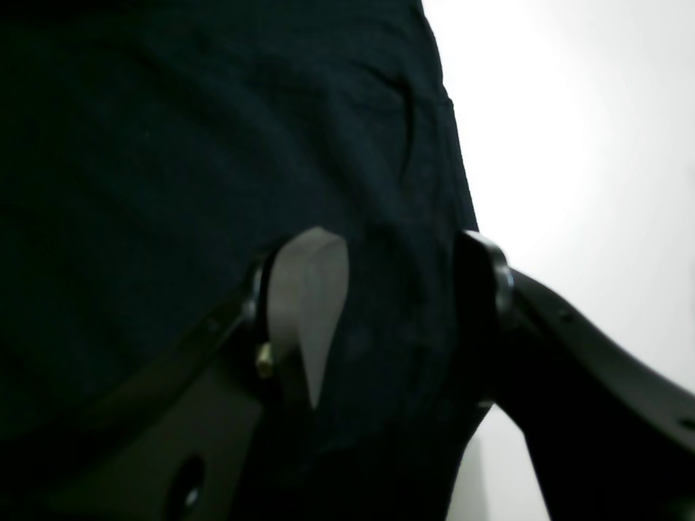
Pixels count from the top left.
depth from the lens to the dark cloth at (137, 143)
21.8 cm
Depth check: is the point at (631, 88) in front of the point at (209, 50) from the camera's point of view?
No
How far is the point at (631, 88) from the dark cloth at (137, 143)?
31.8 cm
